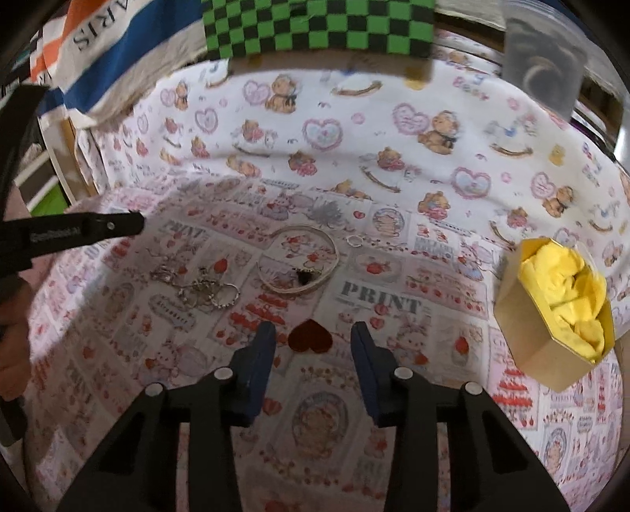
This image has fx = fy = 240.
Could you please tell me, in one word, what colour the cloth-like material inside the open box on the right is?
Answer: Yellow
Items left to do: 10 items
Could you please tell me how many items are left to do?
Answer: There are 10 items left to do.
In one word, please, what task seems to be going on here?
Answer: Packing
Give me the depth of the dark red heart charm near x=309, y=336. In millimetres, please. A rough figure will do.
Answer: 138 millimetres.
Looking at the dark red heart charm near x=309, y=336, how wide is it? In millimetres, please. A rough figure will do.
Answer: 25 millimetres.
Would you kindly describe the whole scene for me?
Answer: Two black gripper jaws reach over a pale cloth printed with bears and hearts, with a dark red heart-shaped piece lying between their tips. A bangle, a small ring and a chain-like piece of jewellery lie further back, and an open gold box stuffed with yellow material sits on the right. Another black gripper and part of a hand come in from the left, with a green and black checkered item at the back.
